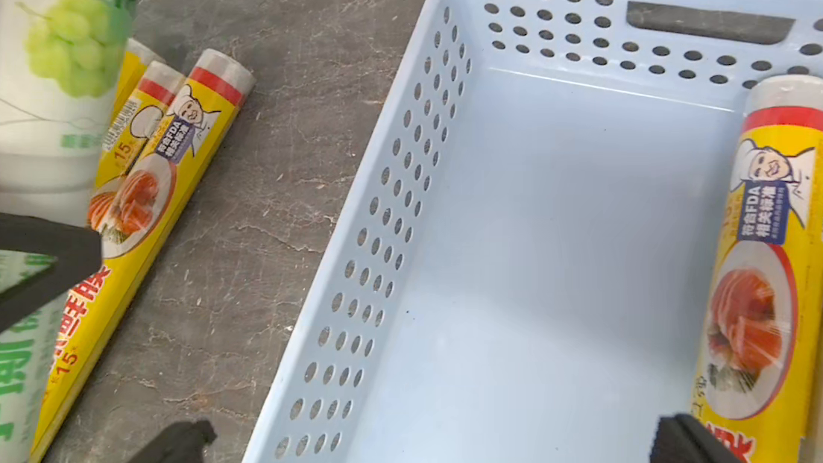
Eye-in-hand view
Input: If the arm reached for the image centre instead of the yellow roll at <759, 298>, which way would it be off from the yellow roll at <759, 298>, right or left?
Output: Left
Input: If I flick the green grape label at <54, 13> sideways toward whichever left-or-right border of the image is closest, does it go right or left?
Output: Left
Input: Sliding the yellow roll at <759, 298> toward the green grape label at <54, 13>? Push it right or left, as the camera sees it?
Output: Left
